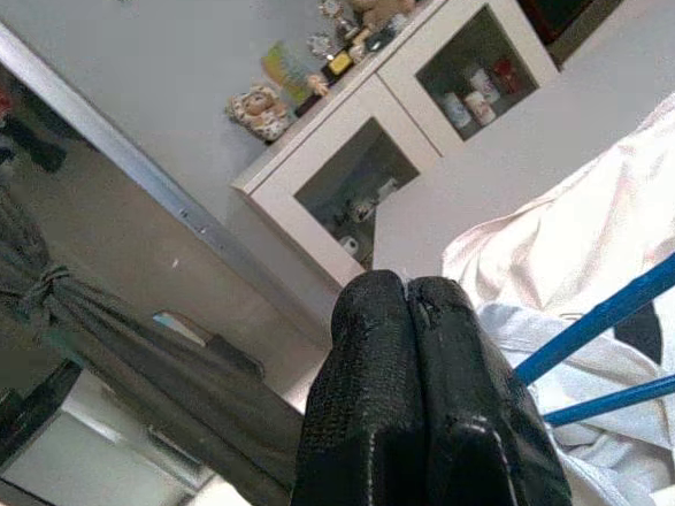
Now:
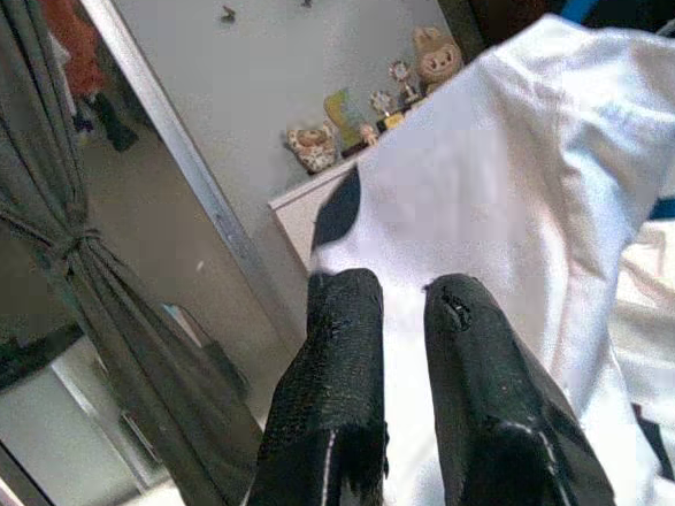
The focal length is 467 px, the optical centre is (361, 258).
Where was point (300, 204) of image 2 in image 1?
[273, 181]
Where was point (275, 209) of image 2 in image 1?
[249, 194]
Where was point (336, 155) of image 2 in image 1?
[290, 117]
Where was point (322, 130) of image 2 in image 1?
[267, 93]
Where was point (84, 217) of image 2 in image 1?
[45, 257]
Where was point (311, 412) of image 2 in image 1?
on the gripper
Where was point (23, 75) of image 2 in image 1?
out of view
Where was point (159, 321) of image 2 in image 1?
[162, 339]
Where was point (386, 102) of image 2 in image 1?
[326, 44]
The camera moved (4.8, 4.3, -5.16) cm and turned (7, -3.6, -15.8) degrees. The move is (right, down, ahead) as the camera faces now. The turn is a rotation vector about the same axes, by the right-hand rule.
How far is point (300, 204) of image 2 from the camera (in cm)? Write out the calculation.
Match in image 1: (273, 181)
Lens distortion: small
With the camera's turn undone = (273, 181) rotated by (-7, 3.6, 15.8) degrees = (320, 222)
Parallax in x = 320 - 300 = 20 px
Pixels from centre = 320 - 361 = -41 px
Depth = (focal length · move right - pixels from centre · move ahead) / parallax = (467 · 4.8 - (-41) · (-5.16)) / 20 = (2241.6 - 211.56) / 20 = 2030.04 / 20 = 101.5 cm
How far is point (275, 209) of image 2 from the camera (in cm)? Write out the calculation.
Match in image 1: (249, 194)
Lens distortion: small
With the camera's turn undone = (249, 194) rotated by (-7, 3.6, 15.8) degrees = (294, 228)
Parallax in x = 294 - 275 = 19 px
Pixels from centre = 294 - 361 = -67 px
Depth = (focal length · move right - pixels from centre · move ahead) / parallax = (467 · 4.8 - (-67) · (-5.16)) / 19 = (2241.6 - 345.72) / 19 = 1895.88 / 19 = 99.8 cm
